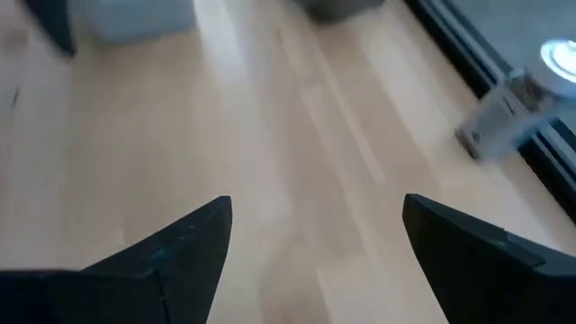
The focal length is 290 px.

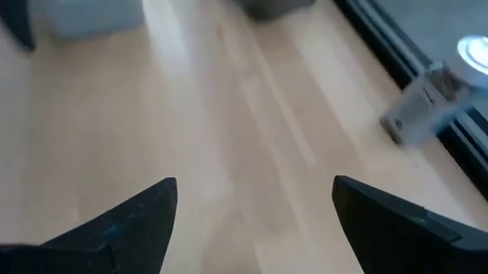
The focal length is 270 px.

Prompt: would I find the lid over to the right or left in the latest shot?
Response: Right

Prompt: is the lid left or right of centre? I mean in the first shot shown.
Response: Right

